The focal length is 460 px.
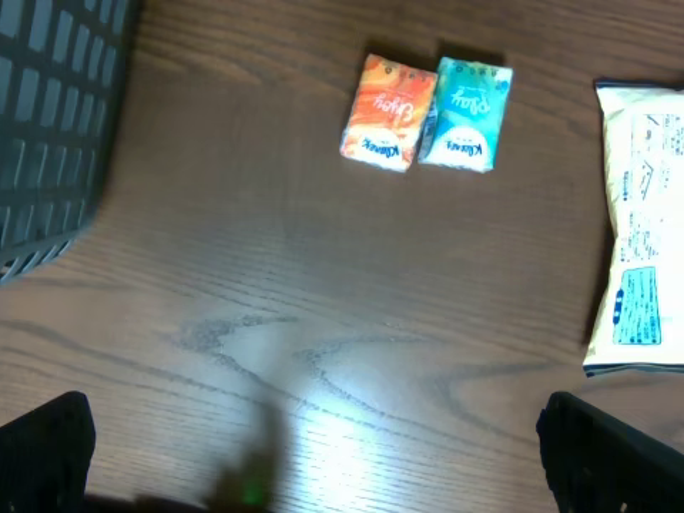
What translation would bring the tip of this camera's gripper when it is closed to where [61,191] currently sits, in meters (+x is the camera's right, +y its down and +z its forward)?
(-0.175, -0.076, 0.193)

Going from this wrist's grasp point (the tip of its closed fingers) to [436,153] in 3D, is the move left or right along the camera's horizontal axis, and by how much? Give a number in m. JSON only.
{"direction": "right", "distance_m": 0.075}

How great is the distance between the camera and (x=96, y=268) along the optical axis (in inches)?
14.88

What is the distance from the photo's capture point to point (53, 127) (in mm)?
254

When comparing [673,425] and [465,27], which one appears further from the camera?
[673,425]

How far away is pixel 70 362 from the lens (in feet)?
1.274

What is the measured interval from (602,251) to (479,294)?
0.335 feet

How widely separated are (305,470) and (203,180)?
26.5cm

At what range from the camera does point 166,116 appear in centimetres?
36.3

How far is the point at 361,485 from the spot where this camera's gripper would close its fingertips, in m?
0.352

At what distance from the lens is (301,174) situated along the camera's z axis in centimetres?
37.0

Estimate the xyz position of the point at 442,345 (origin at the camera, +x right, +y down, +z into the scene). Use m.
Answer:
(0.083, 0.074, 0.390)

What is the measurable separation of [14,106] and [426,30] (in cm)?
28.4

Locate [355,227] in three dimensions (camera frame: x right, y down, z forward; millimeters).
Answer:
(10, -24, 377)

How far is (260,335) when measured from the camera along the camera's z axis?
387mm

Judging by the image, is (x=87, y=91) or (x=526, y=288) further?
(x=526, y=288)

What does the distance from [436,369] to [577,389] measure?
0.388 ft

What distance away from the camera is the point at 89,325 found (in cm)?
38.4

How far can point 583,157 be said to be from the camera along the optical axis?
37.2cm

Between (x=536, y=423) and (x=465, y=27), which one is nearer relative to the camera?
(x=465, y=27)

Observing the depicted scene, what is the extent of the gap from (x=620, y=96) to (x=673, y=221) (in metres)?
0.105

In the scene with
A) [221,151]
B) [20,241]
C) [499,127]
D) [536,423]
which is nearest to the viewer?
[20,241]

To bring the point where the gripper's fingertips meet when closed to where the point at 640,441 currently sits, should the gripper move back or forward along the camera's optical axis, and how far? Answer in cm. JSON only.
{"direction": "back", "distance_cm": 2.1}

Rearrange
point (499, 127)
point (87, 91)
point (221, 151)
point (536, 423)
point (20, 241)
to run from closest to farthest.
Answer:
point (20, 241) → point (87, 91) → point (499, 127) → point (221, 151) → point (536, 423)

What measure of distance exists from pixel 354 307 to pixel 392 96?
16.7 centimetres

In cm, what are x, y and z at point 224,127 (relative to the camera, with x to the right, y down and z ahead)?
(-9.5, -10.3, 36.5)

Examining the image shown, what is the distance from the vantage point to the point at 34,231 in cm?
26.6
